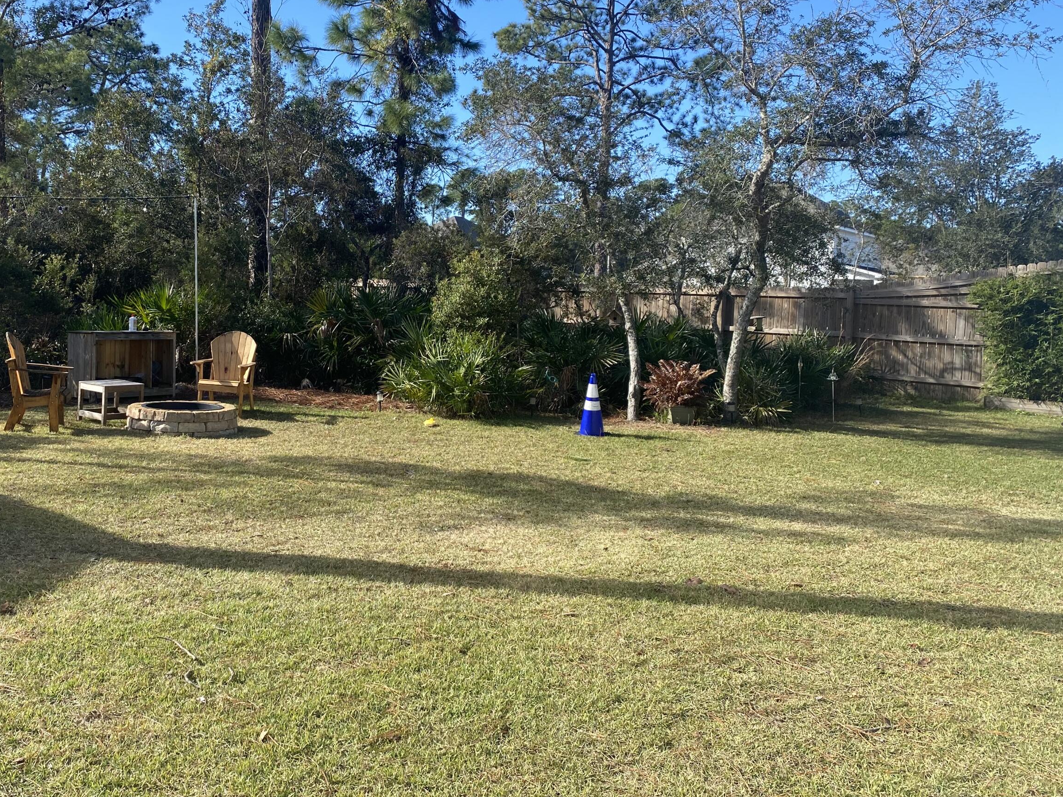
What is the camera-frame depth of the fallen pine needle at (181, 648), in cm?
400.0
